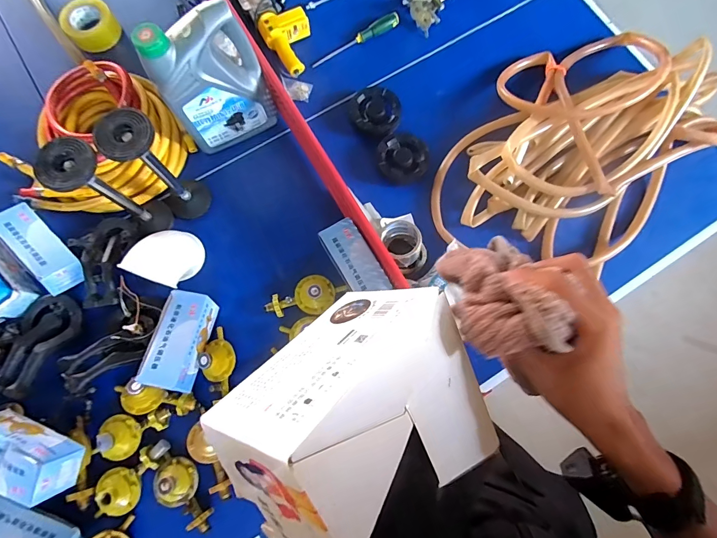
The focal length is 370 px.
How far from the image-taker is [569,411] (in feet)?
0.981

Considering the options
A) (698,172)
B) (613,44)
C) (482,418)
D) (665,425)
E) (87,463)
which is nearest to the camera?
(482,418)

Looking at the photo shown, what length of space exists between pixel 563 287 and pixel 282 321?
631mm

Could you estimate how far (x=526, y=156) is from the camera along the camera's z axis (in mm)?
851

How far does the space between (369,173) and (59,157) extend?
0.578m

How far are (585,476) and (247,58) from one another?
2.911 feet

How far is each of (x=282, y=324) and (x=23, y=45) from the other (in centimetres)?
105.9

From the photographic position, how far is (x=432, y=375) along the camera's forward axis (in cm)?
28.9

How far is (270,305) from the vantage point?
2.595 feet

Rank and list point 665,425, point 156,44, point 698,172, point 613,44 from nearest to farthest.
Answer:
point 156,44, point 698,172, point 613,44, point 665,425

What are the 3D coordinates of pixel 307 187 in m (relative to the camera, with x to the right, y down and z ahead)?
(-0.121, -0.197, 0.906)

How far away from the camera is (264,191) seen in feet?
3.014

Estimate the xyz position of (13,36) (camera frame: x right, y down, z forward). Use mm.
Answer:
(-933, -630, 1050)

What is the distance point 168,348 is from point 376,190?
1.812ft

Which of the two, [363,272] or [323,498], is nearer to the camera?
[323,498]

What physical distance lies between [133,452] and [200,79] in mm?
735

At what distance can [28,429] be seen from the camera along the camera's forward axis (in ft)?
2.251

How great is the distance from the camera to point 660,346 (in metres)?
1.766

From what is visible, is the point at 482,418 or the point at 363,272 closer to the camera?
the point at 482,418

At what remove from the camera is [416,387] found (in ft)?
0.903

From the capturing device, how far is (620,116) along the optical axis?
2.828 ft

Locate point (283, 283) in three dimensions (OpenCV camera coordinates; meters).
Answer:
(-0.172, 0.034, 0.858)

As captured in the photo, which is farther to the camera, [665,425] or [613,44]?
[665,425]
